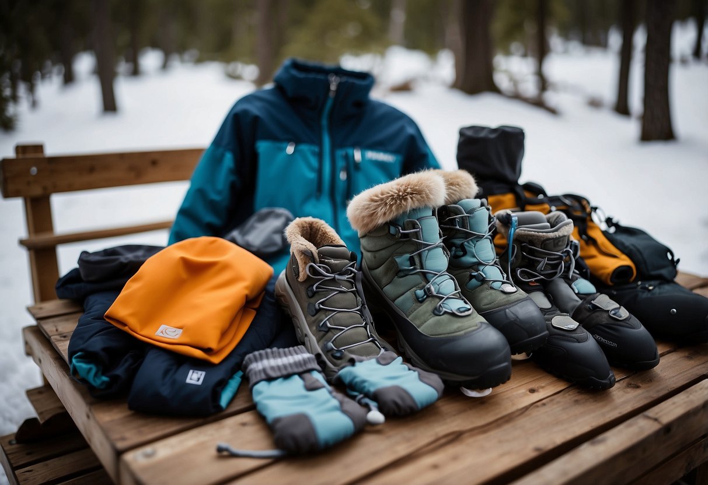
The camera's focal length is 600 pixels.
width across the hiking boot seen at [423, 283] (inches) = 4
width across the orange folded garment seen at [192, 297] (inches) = 10
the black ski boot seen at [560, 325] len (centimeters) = 28
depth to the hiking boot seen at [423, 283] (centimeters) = 85
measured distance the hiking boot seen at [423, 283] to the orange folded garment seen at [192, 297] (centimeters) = 33
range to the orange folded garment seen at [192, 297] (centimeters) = 86
